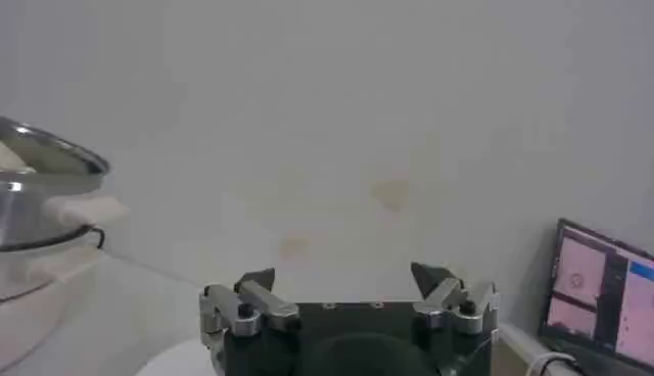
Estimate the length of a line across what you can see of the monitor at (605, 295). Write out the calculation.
Physical size ≈ 23.0 cm
Endpoints: (596, 349), (616, 241)
Apparent size = sqrt((616 - 596)^2 + (349 - 241)^2) = 110 px
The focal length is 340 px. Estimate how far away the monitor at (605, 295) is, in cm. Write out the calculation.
Distance = focal length * physical size / apparent size = 340 * 23.0 / 110 = 71.1 cm
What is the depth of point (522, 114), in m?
0.687
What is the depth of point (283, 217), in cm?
68.0
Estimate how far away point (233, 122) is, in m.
0.656
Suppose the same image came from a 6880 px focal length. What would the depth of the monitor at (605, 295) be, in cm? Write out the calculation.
Distance = focal length * physical size / apparent size = 6880 * 23.0 / 110 = 1438.5 cm
